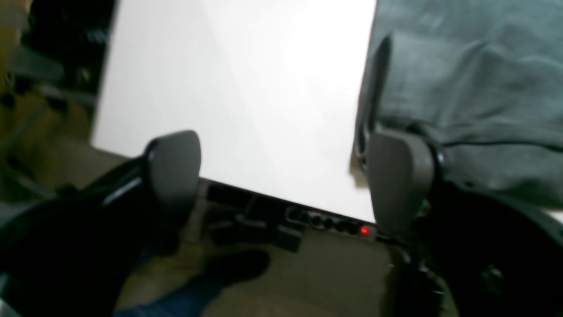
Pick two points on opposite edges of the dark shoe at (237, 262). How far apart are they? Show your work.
True span: about 11.0 cm
Edge pixels: (235, 253), (241, 281)
Apparent span = sqrt((241 - 235)^2 + (281 - 253)^2) = 29 px
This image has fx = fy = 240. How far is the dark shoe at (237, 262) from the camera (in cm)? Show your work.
Depth = focal length * true span / apparent span = 240 * 11.0 / 29 = 91.0 cm
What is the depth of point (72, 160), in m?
1.052
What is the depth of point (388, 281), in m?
0.873
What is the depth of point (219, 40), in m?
0.194
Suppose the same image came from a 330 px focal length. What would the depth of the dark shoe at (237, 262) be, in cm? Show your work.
Depth = focal length * true span / apparent span = 330 * 11.0 / 29 = 125.2 cm
